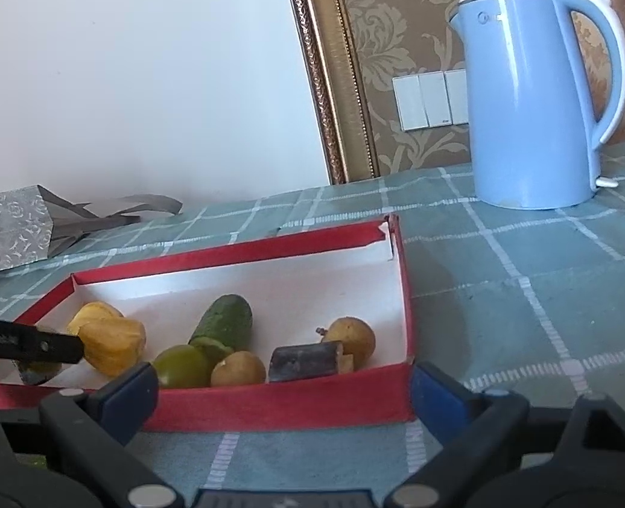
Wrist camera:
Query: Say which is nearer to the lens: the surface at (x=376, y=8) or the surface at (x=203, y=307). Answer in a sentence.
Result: Of the surface at (x=376, y=8) and the surface at (x=203, y=307), the lower depth value goes to the surface at (x=203, y=307).
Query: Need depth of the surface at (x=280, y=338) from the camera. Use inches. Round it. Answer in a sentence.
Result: Measured from the camera, the surface at (x=280, y=338) is 11 in away.
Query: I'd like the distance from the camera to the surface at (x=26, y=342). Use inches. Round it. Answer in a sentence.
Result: The camera sees the surface at (x=26, y=342) at a depth of 7 in.
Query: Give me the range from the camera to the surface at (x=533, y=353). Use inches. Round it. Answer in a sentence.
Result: The surface at (x=533, y=353) is at a depth of 9 in.
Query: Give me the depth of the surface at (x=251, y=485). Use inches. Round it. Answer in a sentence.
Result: The range from the camera to the surface at (x=251, y=485) is 7 in.
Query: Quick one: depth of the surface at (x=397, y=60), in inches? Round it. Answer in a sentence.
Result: From the lens, the surface at (x=397, y=60) is about 27 in away.
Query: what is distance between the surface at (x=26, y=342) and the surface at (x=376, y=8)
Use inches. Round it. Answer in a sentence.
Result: The distance separating the surface at (x=26, y=342) and the surface at (x=376, y=8) is roughly 27 in.
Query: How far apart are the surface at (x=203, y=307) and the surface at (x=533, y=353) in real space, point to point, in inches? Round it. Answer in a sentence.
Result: The 3D distance between the surface at (x=203, y=307) and the surface at (x=533, y=353) comes to 10 in.
